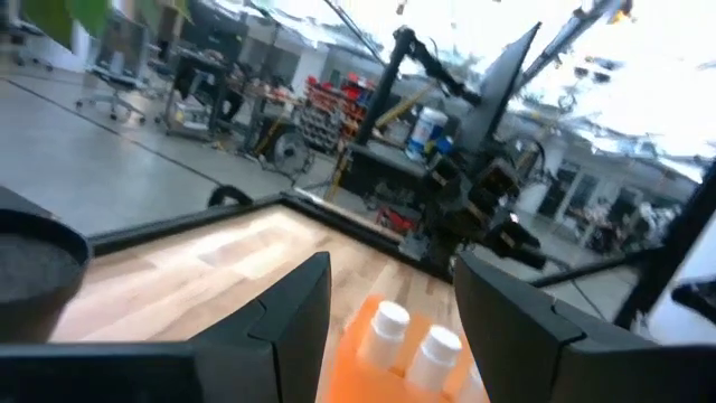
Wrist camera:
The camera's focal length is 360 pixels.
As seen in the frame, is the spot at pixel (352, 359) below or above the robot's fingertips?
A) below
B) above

A) below

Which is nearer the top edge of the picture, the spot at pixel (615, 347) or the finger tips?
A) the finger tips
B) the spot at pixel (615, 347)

A) the finger tips

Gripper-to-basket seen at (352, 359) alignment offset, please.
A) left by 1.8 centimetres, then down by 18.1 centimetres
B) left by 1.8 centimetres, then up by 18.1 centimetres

A) left by 1.8 centimetres, then down by 18.1 centimetres

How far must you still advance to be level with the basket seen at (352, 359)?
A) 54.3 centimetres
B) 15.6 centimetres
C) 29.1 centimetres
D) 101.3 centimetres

B) 15.6 centimetres

